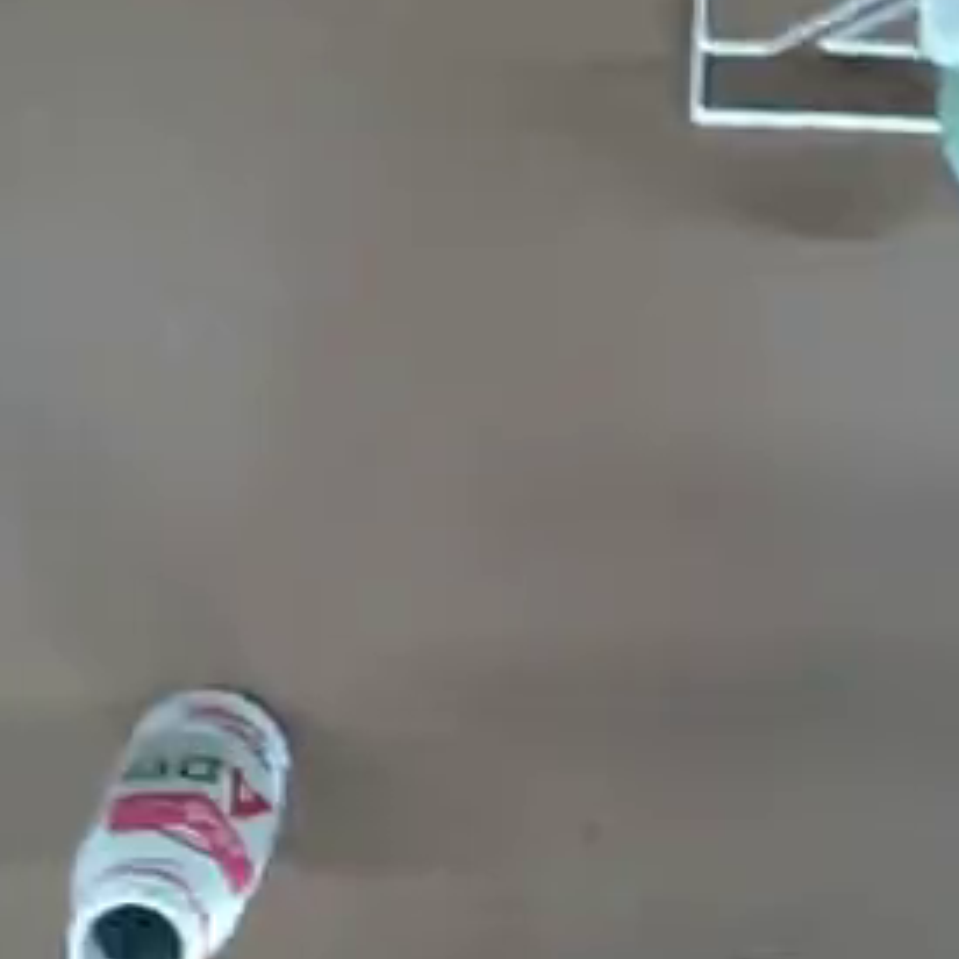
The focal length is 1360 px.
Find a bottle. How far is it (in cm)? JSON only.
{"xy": [186, 842], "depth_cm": 42.0}
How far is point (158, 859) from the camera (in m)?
0.407
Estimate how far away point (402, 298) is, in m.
0.555
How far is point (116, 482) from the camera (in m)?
0.561
